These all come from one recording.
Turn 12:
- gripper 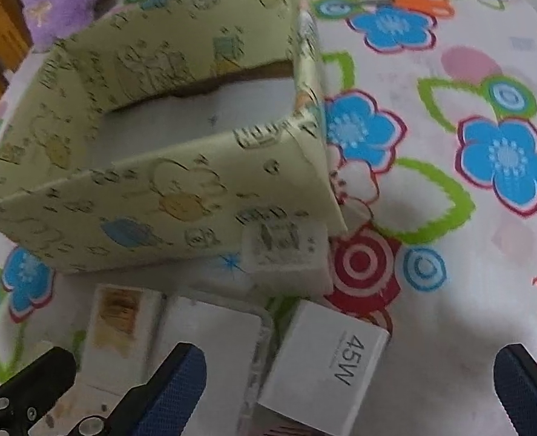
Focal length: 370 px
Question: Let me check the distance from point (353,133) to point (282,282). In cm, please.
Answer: 12.5 cm

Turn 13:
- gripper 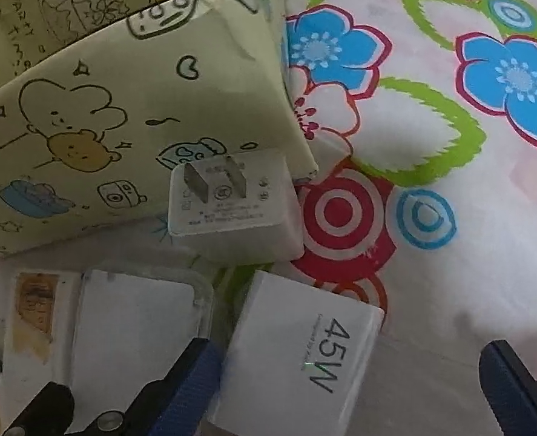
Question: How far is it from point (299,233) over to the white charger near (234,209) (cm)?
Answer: 3.5 cm

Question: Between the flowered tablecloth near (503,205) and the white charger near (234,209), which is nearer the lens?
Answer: the white charger

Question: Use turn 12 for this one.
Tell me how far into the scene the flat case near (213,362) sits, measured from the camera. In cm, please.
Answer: 17.2 cm

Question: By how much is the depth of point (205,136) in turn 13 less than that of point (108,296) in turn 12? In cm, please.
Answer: 8.7 cm

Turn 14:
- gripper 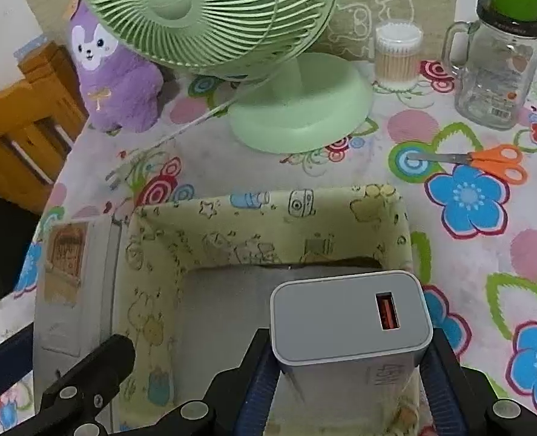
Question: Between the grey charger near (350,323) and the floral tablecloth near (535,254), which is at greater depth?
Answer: the floral tablecloth

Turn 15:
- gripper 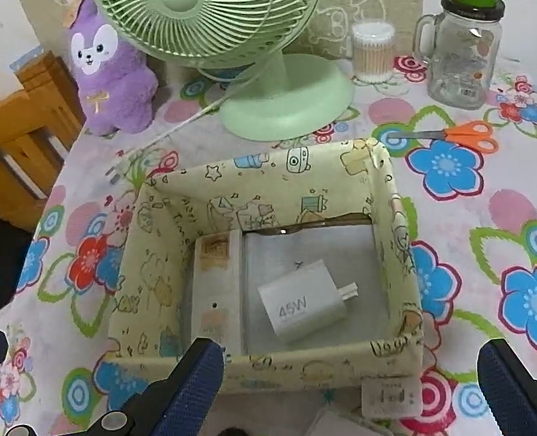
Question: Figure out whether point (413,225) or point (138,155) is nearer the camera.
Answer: point (413,225)

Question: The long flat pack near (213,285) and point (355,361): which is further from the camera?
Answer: the long flat pack near (213,285)

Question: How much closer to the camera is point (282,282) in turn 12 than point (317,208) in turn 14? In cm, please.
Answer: 6.4 cm

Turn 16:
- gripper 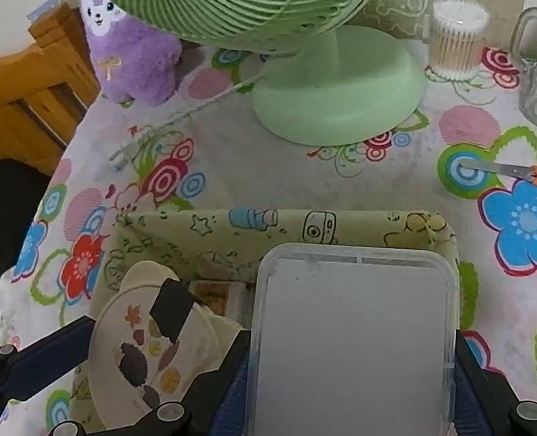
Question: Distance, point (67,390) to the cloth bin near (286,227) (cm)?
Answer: 28.0 cm

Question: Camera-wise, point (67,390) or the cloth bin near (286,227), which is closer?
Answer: the cloth bin near (286,227)

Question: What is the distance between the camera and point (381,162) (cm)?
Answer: 30.7 cm

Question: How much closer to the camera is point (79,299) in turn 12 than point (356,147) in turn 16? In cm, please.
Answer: 8.1 cm

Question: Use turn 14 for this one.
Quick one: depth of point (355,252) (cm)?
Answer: 28.4 cm

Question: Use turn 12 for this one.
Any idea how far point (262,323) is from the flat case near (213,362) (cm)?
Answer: 3.1 cm

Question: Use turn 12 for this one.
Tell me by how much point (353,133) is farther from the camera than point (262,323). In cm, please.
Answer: 7.7 cm

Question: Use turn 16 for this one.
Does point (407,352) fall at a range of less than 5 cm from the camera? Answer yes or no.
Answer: no

